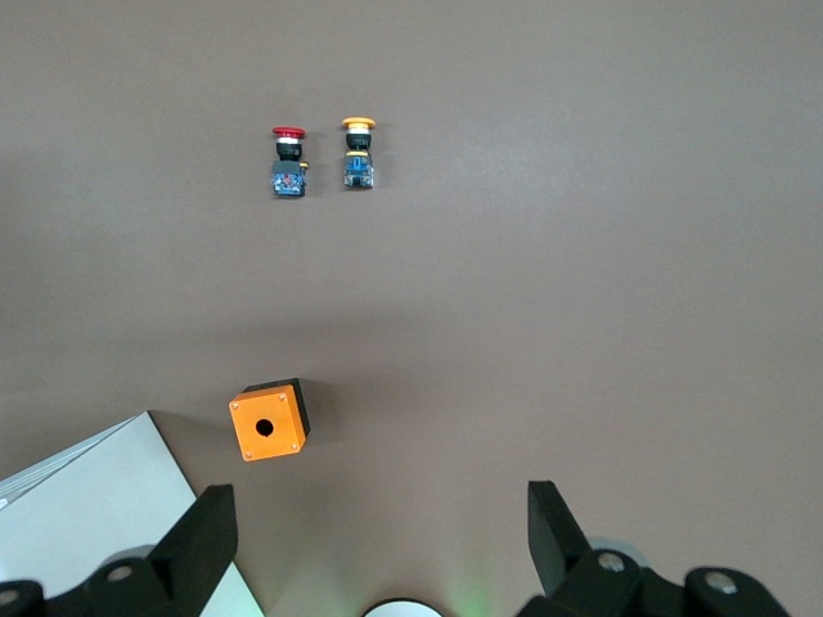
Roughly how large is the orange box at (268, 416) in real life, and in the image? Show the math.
Actual span: about 8.9 cm
Edges: (262, 385), (277, 455)
Apparent span = sqrt((277 - 262)^2 + (455 - 385)^2) = 72 px
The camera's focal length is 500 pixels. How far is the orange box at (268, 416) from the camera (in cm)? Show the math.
Distance from the camera = focal length * actual span / apparent span = 500 * 8.9 / 72 = 61.8 cm
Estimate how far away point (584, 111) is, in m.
0.59
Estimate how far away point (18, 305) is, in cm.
64.0
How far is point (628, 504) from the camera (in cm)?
67.9
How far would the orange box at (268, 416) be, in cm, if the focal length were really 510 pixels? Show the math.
Distance from the camera = focal length * actual span / apparent span = 510 * 8.9 / 72 = 63.0 cm
